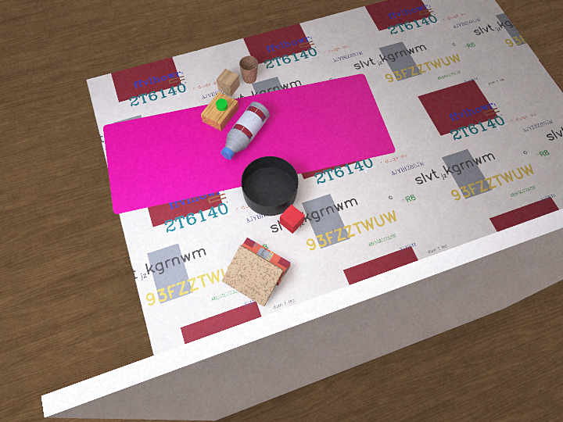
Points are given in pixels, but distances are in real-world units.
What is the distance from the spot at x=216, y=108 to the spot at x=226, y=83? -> 3 in
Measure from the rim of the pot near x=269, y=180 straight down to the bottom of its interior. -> 2 in
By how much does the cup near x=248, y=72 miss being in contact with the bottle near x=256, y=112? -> 3 in
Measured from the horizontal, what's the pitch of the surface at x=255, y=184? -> 0°
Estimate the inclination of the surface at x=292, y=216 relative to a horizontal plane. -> 0°
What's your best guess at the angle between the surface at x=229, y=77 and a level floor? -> 1°
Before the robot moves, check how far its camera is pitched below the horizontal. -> 66°
